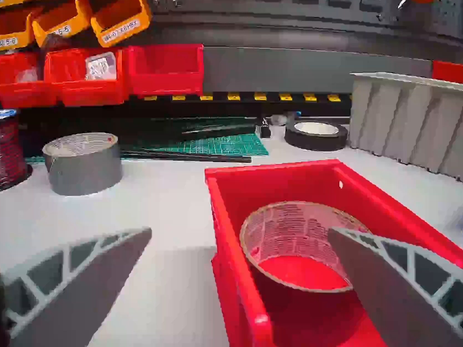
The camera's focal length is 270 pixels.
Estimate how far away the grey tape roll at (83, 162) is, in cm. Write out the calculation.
Real size ≈ 8.2 cm
Opposite edges: (47, 170), (120, 157)
Size in the image = √((120 - 47)² + (170 - 157)²) = 74 px
Depth = focal length × real size / size in the image = 270 × 8.2 / 74 = 29.9 cm
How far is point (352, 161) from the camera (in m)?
0.405
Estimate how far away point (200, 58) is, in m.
0.373
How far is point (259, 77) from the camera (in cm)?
51.5
